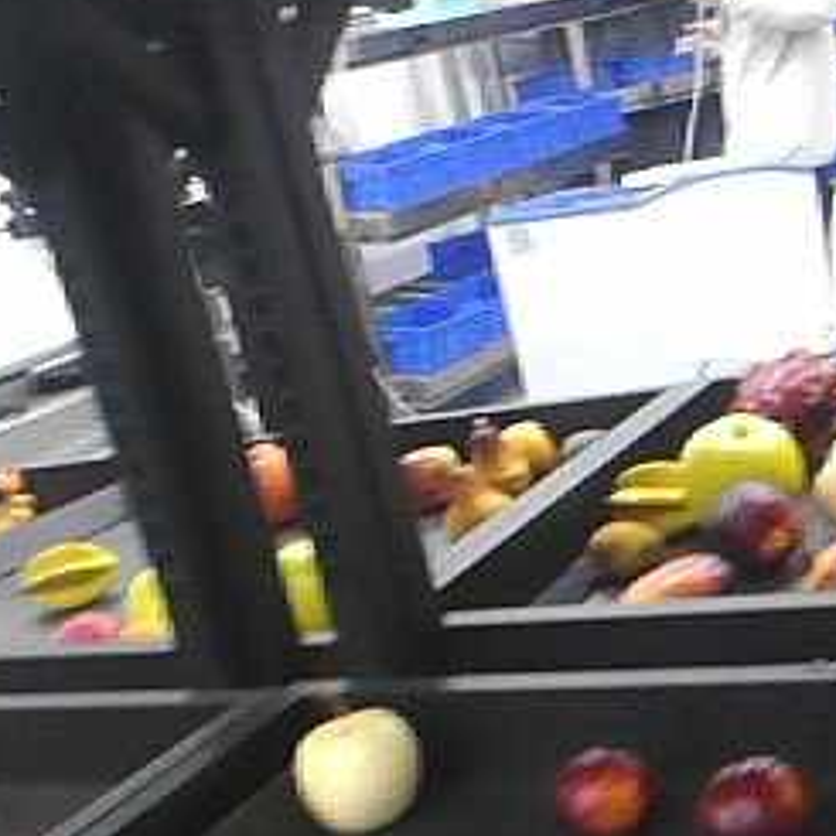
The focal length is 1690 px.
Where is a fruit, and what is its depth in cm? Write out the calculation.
Position in the image: (356, 762)
Endpoints: (302, 800), (418, 742)
Size in the image = √((418 − 302)² + (800 − 742)²) = 130 px
Physical size ≈ 8.5 cm
Depth = focal length × physical size ÷ size in the image = 1690 × 8.5 ÷ 130 = 110.5 cm
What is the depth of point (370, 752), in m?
1.108
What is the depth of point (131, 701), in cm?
129.5
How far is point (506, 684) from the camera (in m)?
1.144
